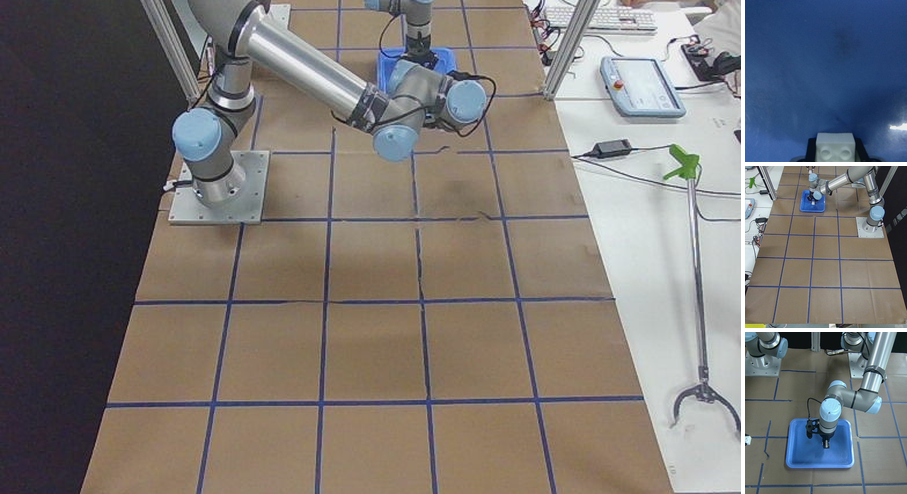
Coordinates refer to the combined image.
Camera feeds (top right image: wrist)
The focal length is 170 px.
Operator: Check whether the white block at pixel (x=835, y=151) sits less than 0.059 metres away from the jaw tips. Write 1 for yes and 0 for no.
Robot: 1
